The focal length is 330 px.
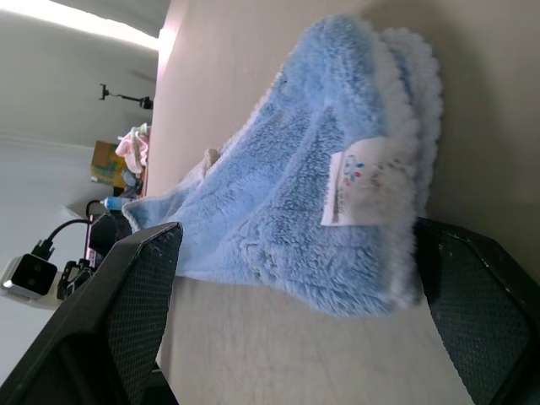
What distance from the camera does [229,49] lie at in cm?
29.6

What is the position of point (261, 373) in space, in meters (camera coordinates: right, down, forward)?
(-0.002, 0.089, 0.172)

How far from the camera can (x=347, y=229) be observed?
0.085 metres

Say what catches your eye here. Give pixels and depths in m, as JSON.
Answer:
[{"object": "small white tag", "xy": [359, 179], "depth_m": 0.085}]

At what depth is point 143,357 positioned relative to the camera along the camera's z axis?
7.2cm

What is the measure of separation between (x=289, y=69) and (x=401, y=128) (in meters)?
0.060

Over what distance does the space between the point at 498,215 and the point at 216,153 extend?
0.625 ft

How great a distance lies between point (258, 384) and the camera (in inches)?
6.91

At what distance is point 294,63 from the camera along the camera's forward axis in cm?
12.5

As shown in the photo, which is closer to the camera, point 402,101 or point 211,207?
point 402,101

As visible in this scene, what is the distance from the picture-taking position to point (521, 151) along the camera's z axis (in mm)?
80

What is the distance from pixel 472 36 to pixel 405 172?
0.047 meters

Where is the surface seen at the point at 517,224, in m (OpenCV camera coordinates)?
(0.063, 0.005, 0.083)

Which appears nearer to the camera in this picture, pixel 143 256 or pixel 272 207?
pixel 143 256

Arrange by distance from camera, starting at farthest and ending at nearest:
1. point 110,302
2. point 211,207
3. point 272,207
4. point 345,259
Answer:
point 211,207 → point 272,207 → point 345,259 → point 110,302

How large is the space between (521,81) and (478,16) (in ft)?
0.083

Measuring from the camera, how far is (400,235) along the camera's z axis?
81mm

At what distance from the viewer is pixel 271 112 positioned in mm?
145
